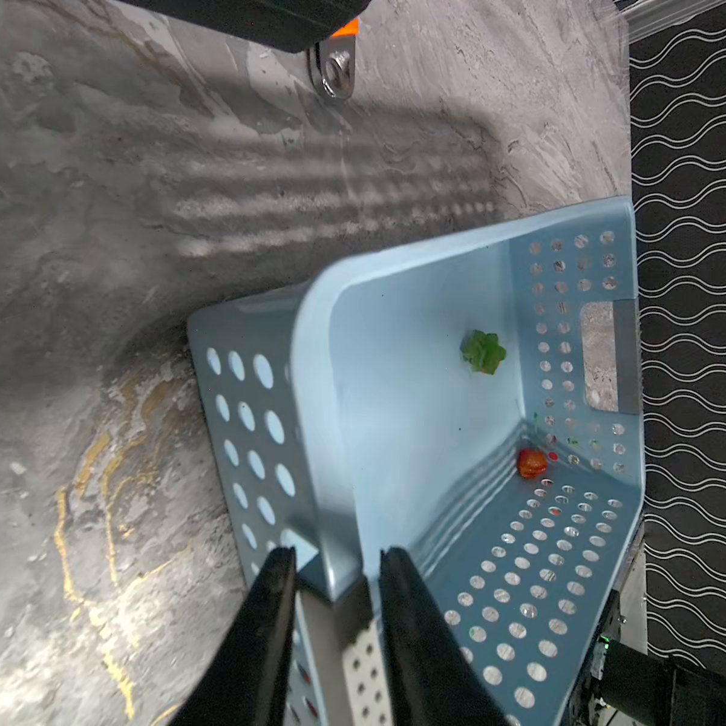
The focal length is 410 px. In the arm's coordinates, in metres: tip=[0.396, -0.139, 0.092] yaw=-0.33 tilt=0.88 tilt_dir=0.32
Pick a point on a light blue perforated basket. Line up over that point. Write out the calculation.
Light blue perforated basket: pixel (366, 442)
Spot straight below the gripper: (338, 574)
Offset right in the image ~ 0.087 m
Offset up in the image ~ 0.008 m
Image right, in the arm's axes = (cos(yaw), sin(yaw)) = (cos(-0.33), sin(-0.33)) = (0.946, -0.324)
Image up, in the arm's axes = (-sin(yaw), cos(yaw)) = (0.324, 0.946)
Move = offset right * image right + offset up * image up = 0.087 * (0.946, -0.324) + 0.008 * (0.324, 0.946) = (0.085, -0.021) m
New position = tip + move = (0.396, -0.139) + (0.085, -0.021) = (0.481, -0.160) m
Length of the move = sqrt(0.085**2 + (-0.021)**2) = 0.088 m
Lined up before moving (within 0.02 m)? 0.088 >= 0.02, so no
